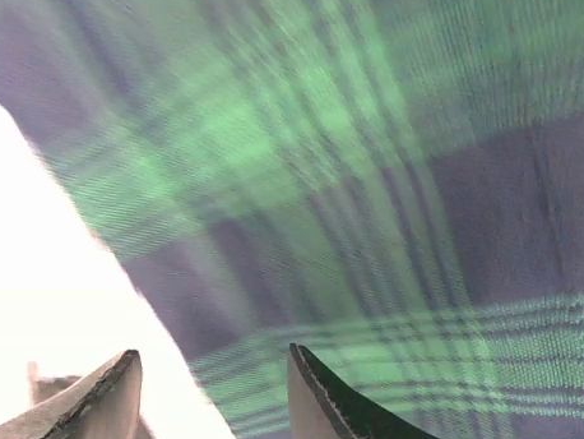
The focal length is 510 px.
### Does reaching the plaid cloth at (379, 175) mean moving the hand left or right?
right

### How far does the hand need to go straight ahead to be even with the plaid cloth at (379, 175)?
21 millimeters

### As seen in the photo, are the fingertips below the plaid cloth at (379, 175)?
yes

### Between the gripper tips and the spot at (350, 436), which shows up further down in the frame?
the spot at (350, 436)

